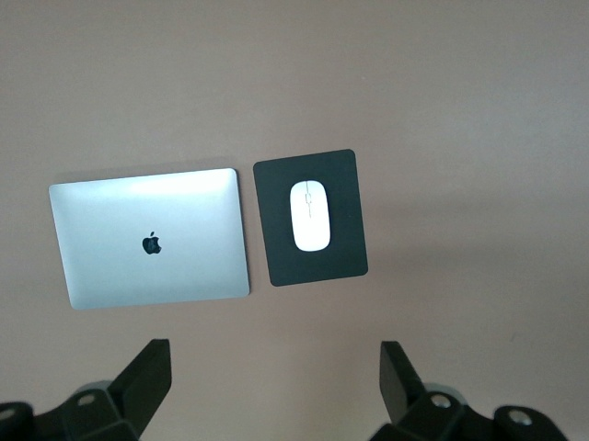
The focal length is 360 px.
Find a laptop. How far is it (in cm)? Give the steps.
Pixel: (144, 239)
Edge pixels: (59, 248), (242, 232)
Span in pixels = √((242 - 59)² + (248 - 232)²) = 184 px
Physical span ≈ 30.4 cm
Distance from the camera = focal length · physical span / span in pixels = 360 · 30.4 / 184 = 59.5 cm
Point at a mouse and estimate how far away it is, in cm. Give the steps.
Pixel: (309, 210)
Edge pixels: (307, 181), (313, 251)
Span in pixels = √((313 - 307)² + (251 - 181)²) = 70 px
Physical span ≈ 11.2 cm
Distance from the camera = focal length · physical span / span in pixels = 360 · 11.2 / 70 = 57.6 cm
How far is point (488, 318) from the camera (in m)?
0.609
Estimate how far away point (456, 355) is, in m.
0.618
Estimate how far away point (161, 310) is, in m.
0.605
